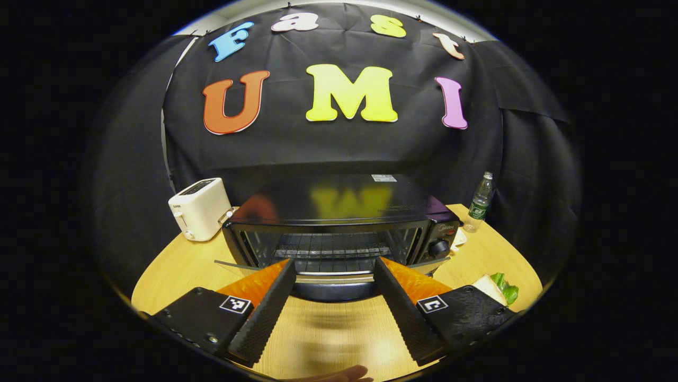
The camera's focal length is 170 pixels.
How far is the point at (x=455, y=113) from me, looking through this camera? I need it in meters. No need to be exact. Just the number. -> 0.49
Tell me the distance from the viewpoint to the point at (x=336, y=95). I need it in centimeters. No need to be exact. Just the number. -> 47
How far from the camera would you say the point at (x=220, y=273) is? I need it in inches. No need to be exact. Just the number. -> 11
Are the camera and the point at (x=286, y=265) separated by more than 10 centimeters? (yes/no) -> yes
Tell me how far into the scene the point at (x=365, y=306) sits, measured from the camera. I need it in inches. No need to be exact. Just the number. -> 9
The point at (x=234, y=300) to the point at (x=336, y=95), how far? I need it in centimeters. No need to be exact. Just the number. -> 61
